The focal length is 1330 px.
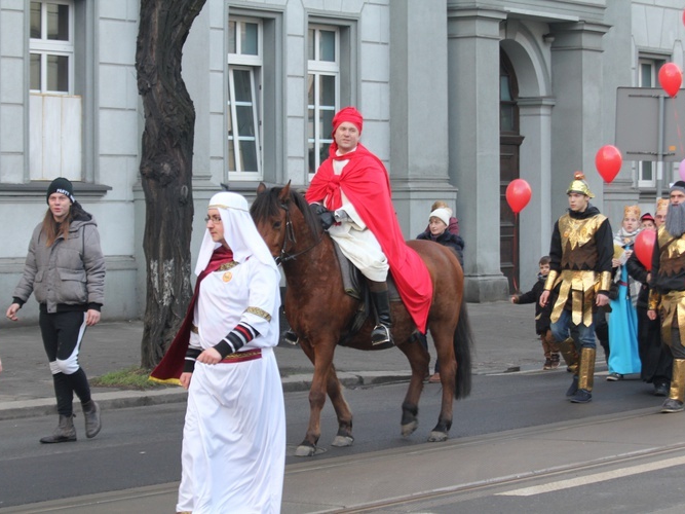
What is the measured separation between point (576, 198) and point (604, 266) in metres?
0.66

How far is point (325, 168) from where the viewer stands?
1039 centimetres

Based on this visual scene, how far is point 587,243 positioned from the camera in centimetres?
1207

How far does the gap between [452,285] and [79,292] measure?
9.80 feet

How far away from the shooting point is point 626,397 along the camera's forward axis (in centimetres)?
1258

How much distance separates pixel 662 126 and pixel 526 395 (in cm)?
525

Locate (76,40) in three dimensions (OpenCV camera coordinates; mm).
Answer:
(-3702, -3008, 18507)

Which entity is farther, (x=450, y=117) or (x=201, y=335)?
(x=450, y=117)

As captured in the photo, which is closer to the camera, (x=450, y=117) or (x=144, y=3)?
(x=144, y=3)

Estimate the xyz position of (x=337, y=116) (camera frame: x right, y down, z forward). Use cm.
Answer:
(-4, -107, 1012)

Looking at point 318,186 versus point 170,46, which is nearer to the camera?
point 318,186

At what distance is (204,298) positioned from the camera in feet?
22.1

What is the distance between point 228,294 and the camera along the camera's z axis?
6622 millimetres

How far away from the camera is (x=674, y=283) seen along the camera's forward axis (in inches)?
457

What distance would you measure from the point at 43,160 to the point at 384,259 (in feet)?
31.1

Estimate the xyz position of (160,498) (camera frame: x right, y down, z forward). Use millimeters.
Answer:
(-1076, 1425, 7869)

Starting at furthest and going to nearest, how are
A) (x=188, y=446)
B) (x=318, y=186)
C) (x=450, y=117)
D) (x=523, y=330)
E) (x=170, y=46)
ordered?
(x=450, y=117) → (x=523, y=330) → (x=170, y=46) → (x=318, y=186) → (x=188, y=446)

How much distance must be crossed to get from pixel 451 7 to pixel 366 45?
1.91 meters

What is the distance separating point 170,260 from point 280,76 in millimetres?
7836

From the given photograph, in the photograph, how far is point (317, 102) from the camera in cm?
2166

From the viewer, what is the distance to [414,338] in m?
10.6

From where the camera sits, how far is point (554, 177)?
25617mm

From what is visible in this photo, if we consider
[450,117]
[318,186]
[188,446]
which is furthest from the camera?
[450,117]
